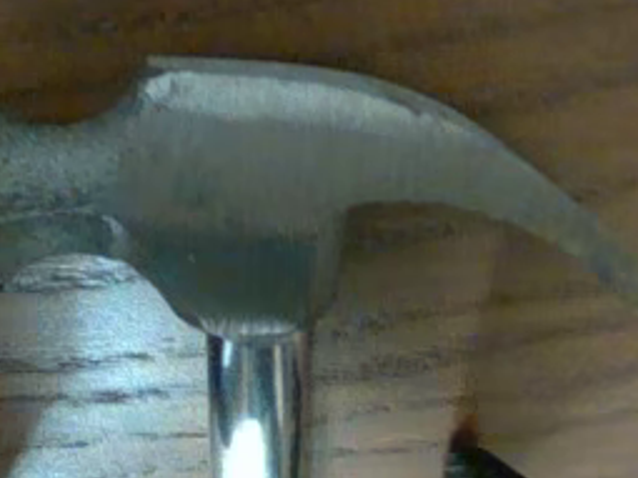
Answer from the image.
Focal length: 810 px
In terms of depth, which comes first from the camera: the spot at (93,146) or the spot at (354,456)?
spot at (93,146)

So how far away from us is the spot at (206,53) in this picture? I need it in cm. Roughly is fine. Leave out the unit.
7

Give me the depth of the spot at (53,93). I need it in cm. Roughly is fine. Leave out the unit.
7

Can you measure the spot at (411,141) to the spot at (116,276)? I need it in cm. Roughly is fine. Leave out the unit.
3

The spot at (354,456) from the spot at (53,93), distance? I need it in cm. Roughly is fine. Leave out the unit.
5

